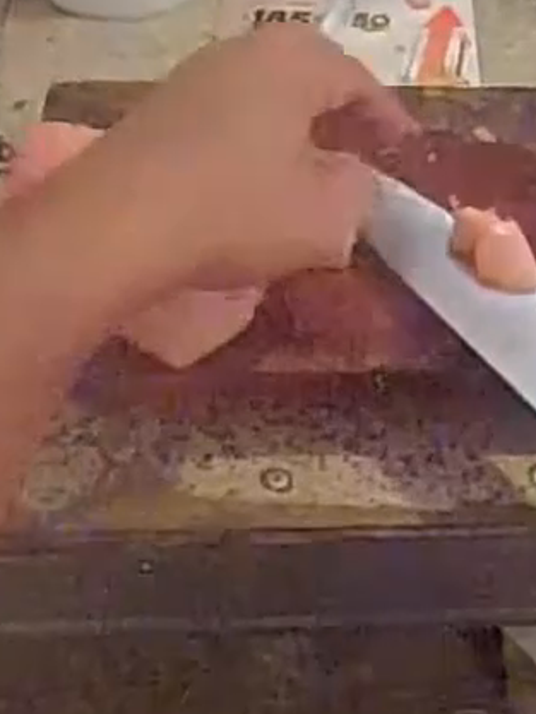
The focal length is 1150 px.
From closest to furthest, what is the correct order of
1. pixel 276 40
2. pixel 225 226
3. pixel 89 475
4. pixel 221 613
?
1. pixel 225 226
2. pixel 276 40
3. pixel 89 475
4. pixel 221 613

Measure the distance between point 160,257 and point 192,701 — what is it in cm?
67.7

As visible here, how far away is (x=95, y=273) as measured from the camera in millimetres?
339

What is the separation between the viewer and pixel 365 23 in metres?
0.64

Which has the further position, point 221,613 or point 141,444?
point 221,613

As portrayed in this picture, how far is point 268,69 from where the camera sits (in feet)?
1.25

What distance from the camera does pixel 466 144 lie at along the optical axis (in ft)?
1.66

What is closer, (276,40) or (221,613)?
(276,40)

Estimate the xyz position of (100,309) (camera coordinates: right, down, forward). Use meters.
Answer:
(-0.049, -0.014, 0.343)

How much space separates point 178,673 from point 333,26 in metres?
0.55

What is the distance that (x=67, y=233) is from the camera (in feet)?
1.10

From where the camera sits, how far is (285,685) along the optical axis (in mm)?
980

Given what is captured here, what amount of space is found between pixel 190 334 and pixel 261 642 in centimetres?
60.6

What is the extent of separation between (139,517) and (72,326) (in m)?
0.13

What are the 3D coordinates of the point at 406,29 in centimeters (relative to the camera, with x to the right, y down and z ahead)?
(7.8, -18.6, 63.9)

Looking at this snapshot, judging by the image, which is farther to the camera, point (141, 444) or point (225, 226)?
point (141, 444)

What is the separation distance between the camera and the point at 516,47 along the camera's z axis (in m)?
0.63

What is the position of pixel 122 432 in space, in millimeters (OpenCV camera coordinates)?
(-57, 29, 468)

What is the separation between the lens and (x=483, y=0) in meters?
0.66

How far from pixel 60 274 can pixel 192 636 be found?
0.67 m

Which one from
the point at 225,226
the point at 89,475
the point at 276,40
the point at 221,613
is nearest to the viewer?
the point at 225,226

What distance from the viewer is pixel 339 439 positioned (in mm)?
467

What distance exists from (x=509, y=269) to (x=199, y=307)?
0.12m
